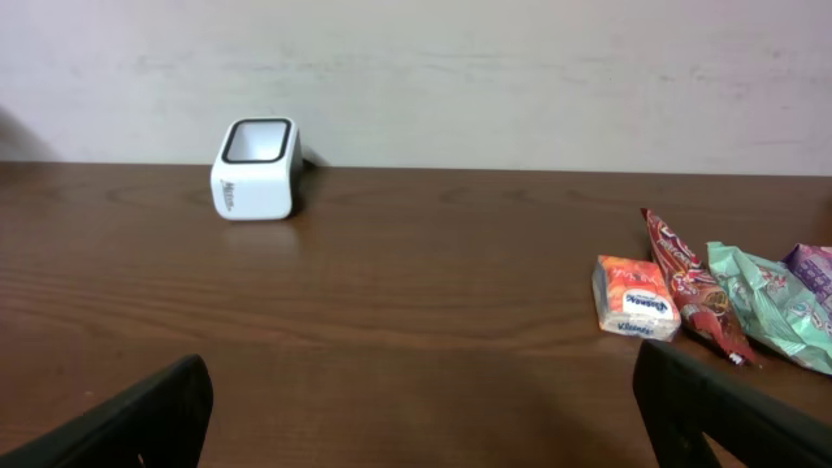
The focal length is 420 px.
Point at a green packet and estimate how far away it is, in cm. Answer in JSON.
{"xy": [784, 319], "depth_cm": 28.8}
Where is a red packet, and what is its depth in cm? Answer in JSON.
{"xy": [700, 298], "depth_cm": 33.7}
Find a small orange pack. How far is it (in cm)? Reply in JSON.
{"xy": [633, 300], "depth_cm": 32.5}
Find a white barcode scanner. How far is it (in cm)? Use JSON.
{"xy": [258, 164], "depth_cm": 46.8}
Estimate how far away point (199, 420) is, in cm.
9.2
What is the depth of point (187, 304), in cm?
36.6
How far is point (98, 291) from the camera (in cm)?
38.1
